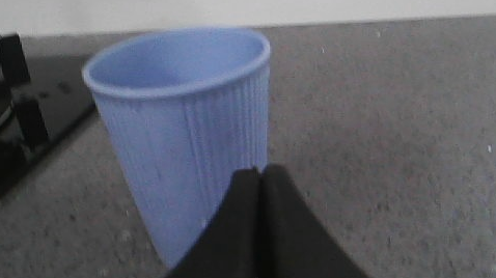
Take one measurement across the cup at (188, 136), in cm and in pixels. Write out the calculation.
Real size ≈ 7.2 cm
Opposite edges: (121, 164), (267, 104)
Apparent size = √((267 − 121)² + (164 − 104)²) = 158 px
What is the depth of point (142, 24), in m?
0.63
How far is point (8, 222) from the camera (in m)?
0.30
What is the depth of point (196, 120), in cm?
20.9
